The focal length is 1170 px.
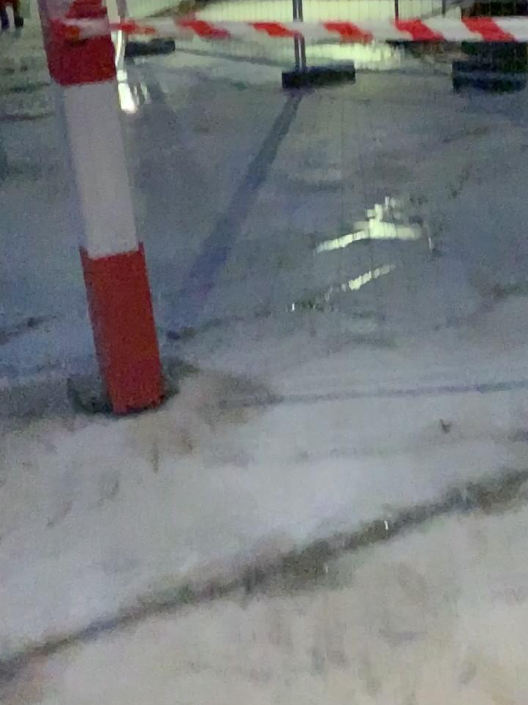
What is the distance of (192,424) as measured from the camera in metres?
3.55

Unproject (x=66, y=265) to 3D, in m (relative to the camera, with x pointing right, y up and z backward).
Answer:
(-0.84, 0.37, -5.03)

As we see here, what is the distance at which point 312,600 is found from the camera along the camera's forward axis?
2633 mm

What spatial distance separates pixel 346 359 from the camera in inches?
156

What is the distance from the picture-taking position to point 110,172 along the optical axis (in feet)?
11.2

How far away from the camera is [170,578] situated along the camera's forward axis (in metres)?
2.74

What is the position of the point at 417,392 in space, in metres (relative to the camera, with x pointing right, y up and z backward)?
(0.48, -0.12, -3.67)

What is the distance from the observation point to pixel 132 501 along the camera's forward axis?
3115 millimetres

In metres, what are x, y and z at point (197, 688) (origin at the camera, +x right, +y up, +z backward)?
(-0.13, -0.67, -2.38)

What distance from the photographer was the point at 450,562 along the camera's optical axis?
8.97 feet

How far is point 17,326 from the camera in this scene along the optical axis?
14.5ft

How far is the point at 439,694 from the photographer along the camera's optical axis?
7.53ft
